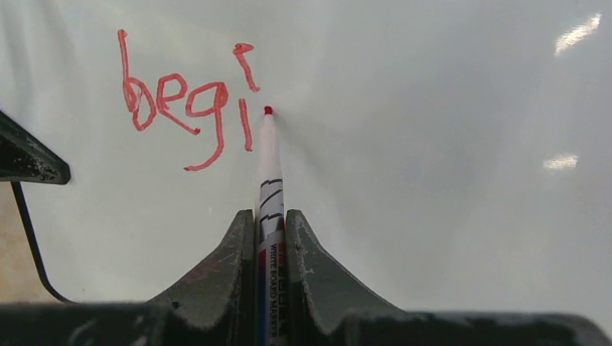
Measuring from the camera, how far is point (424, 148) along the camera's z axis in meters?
0.178

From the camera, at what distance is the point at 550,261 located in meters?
0.203

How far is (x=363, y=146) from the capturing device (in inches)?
7.18

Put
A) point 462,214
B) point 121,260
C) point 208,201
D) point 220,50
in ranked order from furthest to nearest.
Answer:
point 121,260 → point 208,201 → point 462,214 → point 220,50

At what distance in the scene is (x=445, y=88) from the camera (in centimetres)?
16.2

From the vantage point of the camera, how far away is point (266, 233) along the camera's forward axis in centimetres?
11.6

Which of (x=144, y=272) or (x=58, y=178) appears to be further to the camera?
(x=144, y=272)

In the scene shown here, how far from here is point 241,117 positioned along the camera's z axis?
184 mm

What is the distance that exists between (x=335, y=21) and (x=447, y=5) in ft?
0.123

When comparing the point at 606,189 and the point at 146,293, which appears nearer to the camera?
the point at 606,189

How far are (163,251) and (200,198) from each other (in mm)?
53

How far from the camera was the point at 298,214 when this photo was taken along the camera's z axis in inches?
5.09

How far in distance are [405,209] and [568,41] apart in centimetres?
9.1

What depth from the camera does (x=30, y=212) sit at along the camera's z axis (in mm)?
247

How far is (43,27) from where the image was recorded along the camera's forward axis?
0.173 m

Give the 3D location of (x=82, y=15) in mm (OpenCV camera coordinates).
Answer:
(-90, -63, 168)

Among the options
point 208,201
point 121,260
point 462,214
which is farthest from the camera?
point 121,260

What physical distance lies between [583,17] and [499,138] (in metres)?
0.049

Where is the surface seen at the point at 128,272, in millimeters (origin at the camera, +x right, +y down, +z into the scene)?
(-109, 61, 263)

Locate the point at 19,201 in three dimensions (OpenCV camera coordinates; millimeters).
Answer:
(-165, 17, 242)

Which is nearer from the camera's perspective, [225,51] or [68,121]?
[225,51]

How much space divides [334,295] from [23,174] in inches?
8.14

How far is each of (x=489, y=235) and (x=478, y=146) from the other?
0.161 ft
